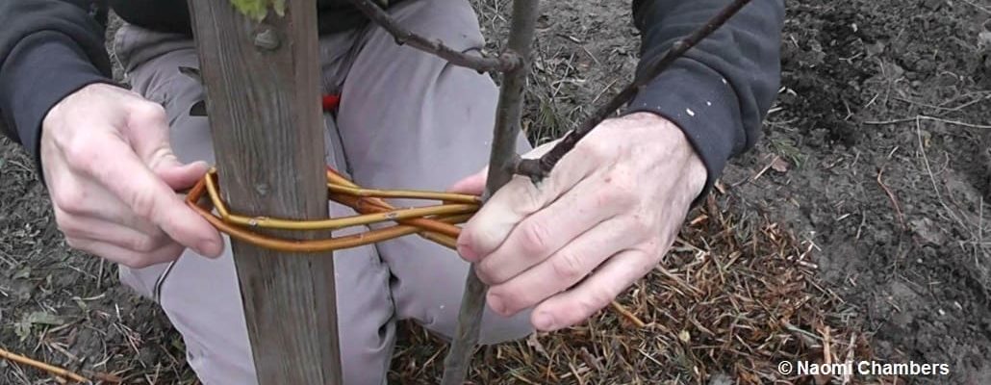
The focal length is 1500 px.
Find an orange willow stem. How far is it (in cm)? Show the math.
Position in the image: (361, 203)
Edge pixels: (187, 199), (642, 322)
Span in pixels = √((642 - 187)² + (322 - 199)²) = 471 px
Real span ≈ 24.0 cm
Depth = focal length · real span / span in pixels = 1500 · 24.0 / 471 = 76.4 cm
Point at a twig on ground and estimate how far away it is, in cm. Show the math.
Position in the image: (933, 177)
Edge pixels: (916, 118), (964, 228)
Span in pixels = √((964 - 916)² + (228 - 118)²) = 120 px
Real span ≈ 11.3 cm
Depth = focal length · real span / span in pixels = 1500 · 11.3 / 120 = 141.2 cm
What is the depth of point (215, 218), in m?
0.76
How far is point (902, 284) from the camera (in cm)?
128.5
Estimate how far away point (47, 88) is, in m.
0.88
